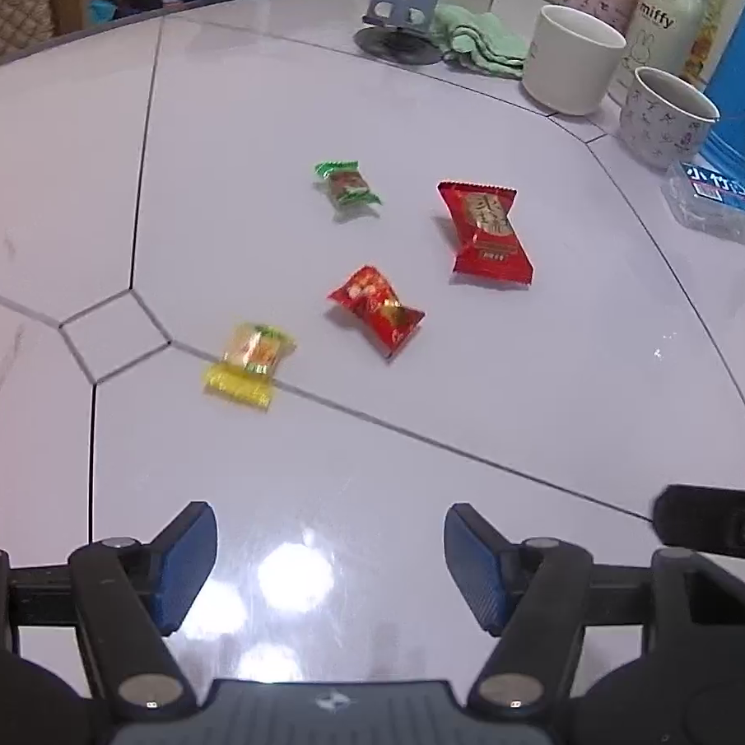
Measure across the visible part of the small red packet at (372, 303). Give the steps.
Real span ≈ 4.6 cm
Endpoints: (347, 278), (408, 339)
Span in the image = √((408 - 347)² + (339 - 278)²) = 86 px
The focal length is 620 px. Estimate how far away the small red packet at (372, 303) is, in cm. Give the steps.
Distance = focal length · real span / span in the image = 620 · 4.6 / 86 = 33.2 cm
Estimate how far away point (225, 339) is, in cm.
31.1
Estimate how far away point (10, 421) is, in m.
0.267
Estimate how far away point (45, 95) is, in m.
0.437
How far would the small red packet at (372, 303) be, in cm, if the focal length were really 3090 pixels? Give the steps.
Distance = focal length · real span / span in the image = 3090 · 4.6 / 86 = 165.3 cm
